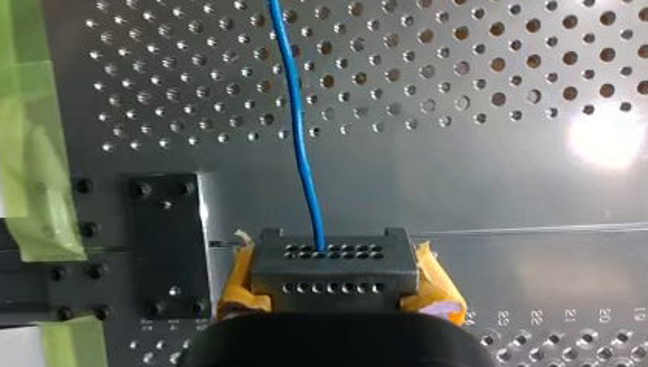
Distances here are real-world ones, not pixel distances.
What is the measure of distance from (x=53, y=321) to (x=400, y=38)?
308mm

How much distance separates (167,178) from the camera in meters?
0.308

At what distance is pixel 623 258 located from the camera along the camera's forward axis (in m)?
0.279

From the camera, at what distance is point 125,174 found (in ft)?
1.037

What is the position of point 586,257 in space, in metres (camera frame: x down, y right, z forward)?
(0.045, 0.158, 0.282)

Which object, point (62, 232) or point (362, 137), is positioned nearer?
point (362, 137)

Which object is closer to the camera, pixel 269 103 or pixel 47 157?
pixel 269 103

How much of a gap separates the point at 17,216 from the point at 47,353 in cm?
10.3

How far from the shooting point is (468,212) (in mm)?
288

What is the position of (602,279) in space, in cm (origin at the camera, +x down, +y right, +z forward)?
(5.8, 16.8, 28.2)

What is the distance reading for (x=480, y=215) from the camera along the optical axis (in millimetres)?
287

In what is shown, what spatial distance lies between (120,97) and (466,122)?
0.728ft

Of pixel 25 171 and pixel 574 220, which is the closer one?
pixel 574 220

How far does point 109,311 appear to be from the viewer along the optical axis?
329 millimetres

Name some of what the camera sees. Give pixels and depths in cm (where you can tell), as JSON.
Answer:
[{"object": "cable", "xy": [300, 143]}, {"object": "black plate", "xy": [163, 246], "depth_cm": 31.5}]

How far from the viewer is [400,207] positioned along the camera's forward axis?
29.4 centimetres

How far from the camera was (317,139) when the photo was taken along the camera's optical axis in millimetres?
296

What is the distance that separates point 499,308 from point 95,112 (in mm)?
291
